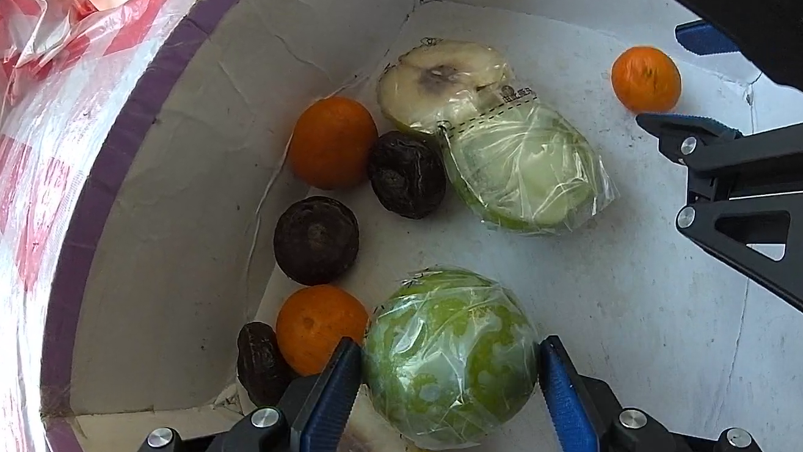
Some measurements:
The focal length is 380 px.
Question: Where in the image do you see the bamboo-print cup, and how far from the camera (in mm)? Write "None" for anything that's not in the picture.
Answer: None

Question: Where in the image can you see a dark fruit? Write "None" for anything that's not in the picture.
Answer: 259,363

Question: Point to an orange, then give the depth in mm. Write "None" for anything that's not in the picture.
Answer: 320,330, 138 mm

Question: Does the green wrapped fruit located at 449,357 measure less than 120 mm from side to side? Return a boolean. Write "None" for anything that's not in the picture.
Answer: True

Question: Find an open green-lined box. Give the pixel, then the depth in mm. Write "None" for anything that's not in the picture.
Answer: None

